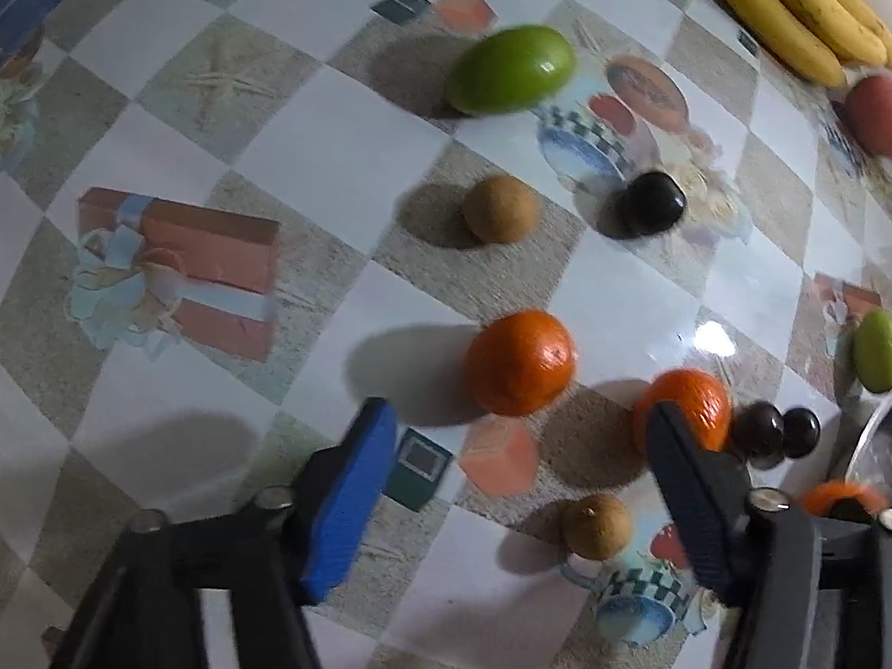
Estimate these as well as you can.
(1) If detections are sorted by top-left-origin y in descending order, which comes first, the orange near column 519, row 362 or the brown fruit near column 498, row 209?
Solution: The orange
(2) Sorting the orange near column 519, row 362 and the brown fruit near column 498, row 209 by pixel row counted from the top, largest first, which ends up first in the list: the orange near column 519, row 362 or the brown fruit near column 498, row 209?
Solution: The orange
